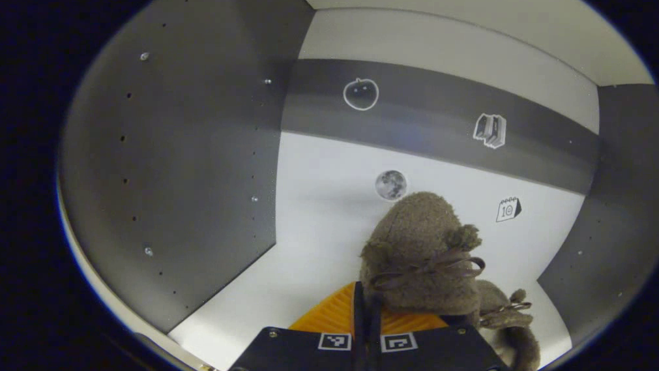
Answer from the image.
The distance of the shoe cabinet at [218, 154] from the surface at [366, 145] is about 7.0 inches.
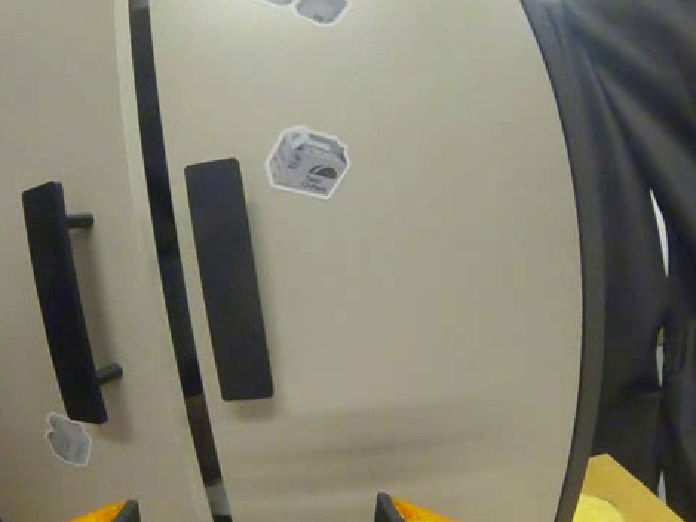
The distance of the surface at [410, 294] from the surface at [221, 123] is about 6.0 inches.
